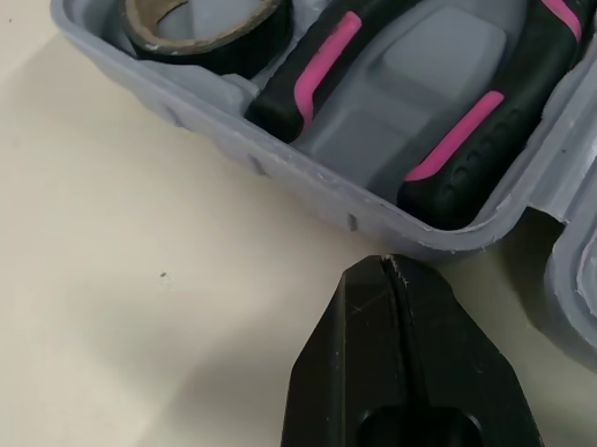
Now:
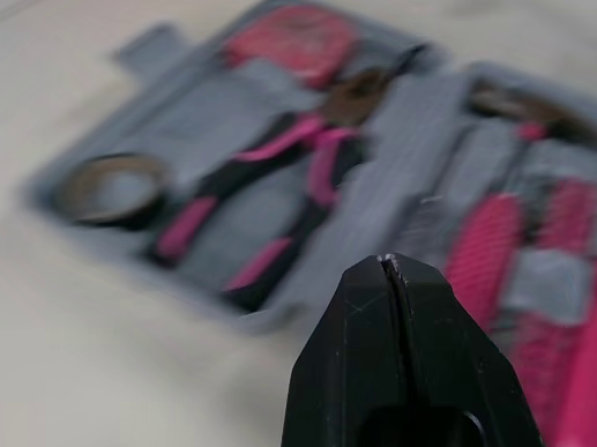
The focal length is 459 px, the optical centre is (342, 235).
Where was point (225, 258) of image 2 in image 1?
[387, 126]
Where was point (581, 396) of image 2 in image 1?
out of view
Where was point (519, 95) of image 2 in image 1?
out of view
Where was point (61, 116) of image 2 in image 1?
out of view
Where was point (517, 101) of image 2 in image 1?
out of view
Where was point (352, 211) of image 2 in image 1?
out of view
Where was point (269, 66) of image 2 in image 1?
out of view
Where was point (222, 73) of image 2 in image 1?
out of view
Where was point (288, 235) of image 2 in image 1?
[497, 88]
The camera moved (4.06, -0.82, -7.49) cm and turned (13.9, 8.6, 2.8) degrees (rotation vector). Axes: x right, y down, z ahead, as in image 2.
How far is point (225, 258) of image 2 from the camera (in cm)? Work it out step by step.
Match in image 1: (387, 126)
Lens distortion: small
Without the rotation = (387, 126) rotated by (-13.9, -8.6, -2.8) degrees = (315, 239)
Shift in x = 315 - 225 = 90 px
Pixels from centre = 315 - 342 = -27 px
Depth = (focal length * move right - pixels from centre * move ahead) / shift = (459 * 4.06 - (-27) * (-7.49)) / 90 = (1863.54 - 202.23) / 90 = 1661.31 / 90 = 18.5 cm
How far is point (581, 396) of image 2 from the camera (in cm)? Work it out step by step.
Match in image 1: out of view, so can't triangulate
Estimated depth ~ 15.7 cm
